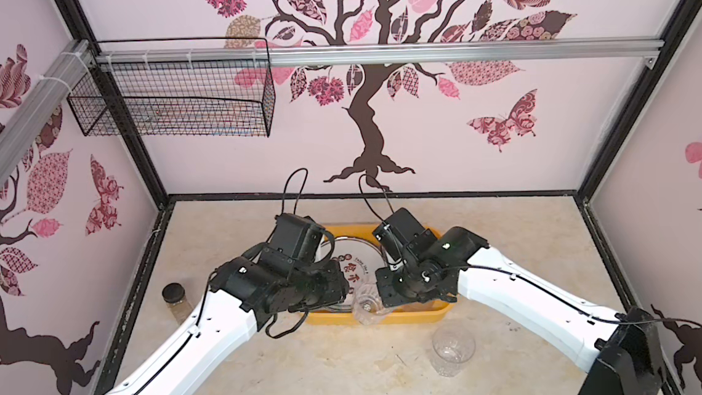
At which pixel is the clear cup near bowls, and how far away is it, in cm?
(451, 349), 94.4 cm
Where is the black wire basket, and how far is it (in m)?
(224, 87), 0.963 m
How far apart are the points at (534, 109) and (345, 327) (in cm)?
69.4
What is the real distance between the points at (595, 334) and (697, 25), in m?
0.772
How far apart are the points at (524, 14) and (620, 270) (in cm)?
67.0
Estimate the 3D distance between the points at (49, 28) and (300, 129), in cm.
53.6
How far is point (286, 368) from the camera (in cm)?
93.4
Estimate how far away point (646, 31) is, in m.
0.944
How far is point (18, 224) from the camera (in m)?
0.762
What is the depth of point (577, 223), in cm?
118.7
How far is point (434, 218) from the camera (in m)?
1.193
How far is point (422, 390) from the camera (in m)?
0.901
